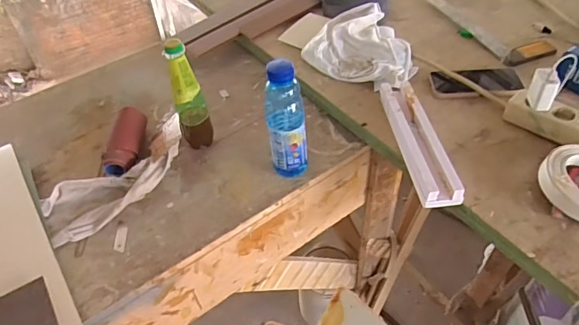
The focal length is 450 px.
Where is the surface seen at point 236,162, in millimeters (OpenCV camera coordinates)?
(-98, 0, 833)

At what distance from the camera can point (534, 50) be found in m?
0.95

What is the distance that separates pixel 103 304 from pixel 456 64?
792 mm

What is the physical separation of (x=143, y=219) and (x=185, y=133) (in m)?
0.19

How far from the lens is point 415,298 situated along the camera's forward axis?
1414 mm

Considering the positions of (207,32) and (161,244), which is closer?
(161,244)

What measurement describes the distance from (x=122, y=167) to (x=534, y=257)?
674mm

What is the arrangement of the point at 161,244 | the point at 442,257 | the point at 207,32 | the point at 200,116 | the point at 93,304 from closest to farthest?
1. the point at 93,304
2. the point at 161,244
3. the point at 200,116
4. the point at 207,32
5. the point at 442,257

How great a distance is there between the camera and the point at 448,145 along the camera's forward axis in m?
0.77

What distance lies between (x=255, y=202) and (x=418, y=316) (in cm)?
89.1

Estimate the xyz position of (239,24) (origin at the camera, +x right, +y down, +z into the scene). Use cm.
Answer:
(-12.0, -33.1, 108.1)

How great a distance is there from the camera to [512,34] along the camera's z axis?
1038mm

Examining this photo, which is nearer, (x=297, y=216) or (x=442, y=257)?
(x=297, y=216)

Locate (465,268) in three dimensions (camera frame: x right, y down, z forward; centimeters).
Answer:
(60.7, 36.6, 156.4)

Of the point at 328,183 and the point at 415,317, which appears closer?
the point at 328,183

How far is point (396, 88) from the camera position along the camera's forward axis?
86.7 cm

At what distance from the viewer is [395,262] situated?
114.2 centimetres

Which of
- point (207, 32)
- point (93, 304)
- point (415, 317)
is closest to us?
point (93, 304)

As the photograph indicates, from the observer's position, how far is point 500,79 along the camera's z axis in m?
0.90

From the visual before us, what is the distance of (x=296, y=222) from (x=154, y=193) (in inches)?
10.41

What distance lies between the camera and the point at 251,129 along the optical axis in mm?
898

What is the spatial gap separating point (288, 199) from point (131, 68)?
2.010ft

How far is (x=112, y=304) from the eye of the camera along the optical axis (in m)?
0.65
